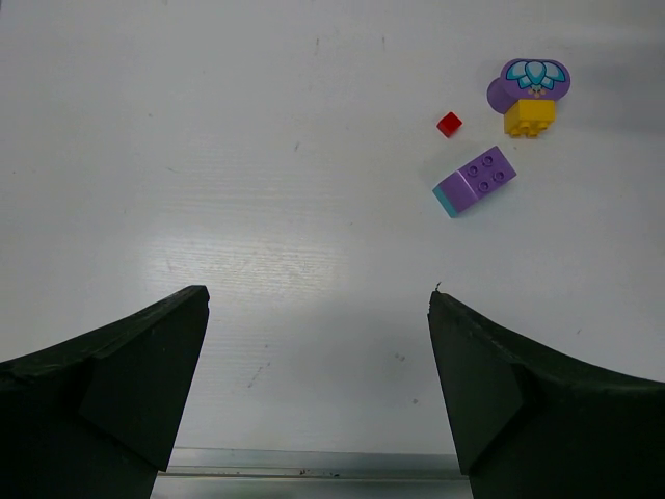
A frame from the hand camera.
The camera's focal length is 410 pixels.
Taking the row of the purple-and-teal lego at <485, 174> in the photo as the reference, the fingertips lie below it.
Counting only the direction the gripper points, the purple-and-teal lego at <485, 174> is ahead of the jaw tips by 7.3 inches.
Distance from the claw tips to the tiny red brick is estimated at 11.2 inches.
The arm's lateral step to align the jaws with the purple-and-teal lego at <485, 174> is 5.2 inches right.
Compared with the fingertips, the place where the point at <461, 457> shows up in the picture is lower.
